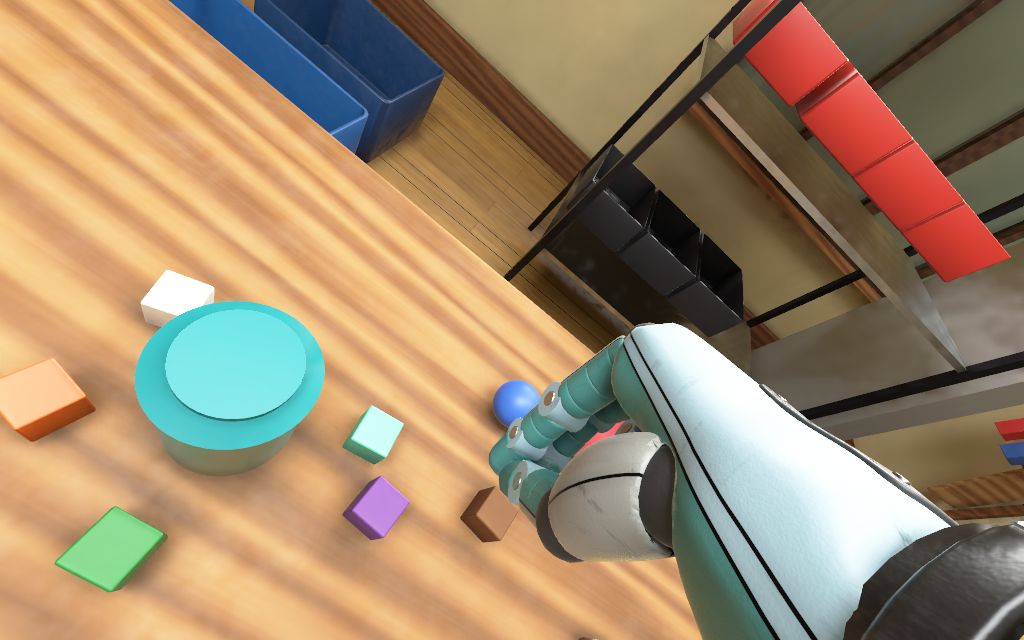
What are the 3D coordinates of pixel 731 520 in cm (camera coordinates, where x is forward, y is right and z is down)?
(6.9, 3.7, 3.4)

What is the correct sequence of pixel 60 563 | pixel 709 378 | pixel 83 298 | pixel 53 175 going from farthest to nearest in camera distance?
pixel 53 175 → pixel 83 298 → pixel 60 563 → pixel 709 378

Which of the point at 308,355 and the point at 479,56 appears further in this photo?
the point at 479,56

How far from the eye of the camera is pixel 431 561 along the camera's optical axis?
15.80 inches

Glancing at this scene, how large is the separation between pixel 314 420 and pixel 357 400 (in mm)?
46

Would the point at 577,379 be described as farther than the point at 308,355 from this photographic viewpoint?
No

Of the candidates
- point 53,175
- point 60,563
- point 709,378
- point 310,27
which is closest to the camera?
point 709,378

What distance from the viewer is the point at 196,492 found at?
13.01 inches

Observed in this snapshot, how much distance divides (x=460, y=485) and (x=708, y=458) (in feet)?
1.361

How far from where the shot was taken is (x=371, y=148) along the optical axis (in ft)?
4.821

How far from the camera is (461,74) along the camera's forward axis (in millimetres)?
2103

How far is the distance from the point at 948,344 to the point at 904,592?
1.470m

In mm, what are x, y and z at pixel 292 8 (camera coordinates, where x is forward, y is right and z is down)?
(1403, -757, -1075)

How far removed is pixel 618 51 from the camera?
1.842 m

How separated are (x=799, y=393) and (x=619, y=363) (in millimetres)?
1659

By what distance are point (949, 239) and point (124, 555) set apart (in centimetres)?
152.6

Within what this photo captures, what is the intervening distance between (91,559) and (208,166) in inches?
15.31

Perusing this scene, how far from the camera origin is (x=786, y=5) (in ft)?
2.327

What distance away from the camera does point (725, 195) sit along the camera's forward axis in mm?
2079

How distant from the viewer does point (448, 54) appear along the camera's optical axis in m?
2.061

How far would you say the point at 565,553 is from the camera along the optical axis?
0.119 meters

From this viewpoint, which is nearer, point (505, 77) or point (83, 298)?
point (83, 298)

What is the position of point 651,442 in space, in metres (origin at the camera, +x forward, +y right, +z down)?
(0.096, 0.033, 0.029)
